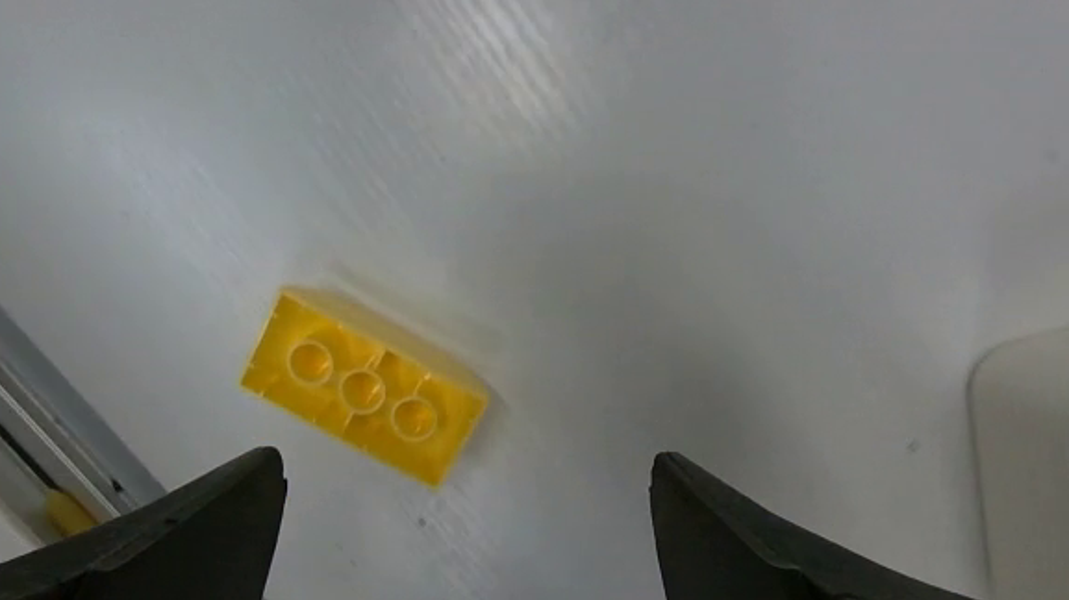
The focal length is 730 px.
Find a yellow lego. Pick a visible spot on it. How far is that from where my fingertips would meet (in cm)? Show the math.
Where the fingertips would meet: pixel (464, 466), depth ≈ 14.9 cm
Yellow lego: pixel (330, 360), depth ≈ 19.5 cm
Forward = object depth − fingertip depth = 19.5 − 14.9 = 4.6 cm
Right of the fingertips ≈ -3.8 cm
Down from the fingertips ≈ -2.2 cm
Straight-line distance = √(forward² + right² + down²) = √(4.6² + (-3.8)² + (-2.2)²) = 6.4 cm
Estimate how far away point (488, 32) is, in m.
0.197
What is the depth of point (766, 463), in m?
0.221
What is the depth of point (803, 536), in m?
0.097
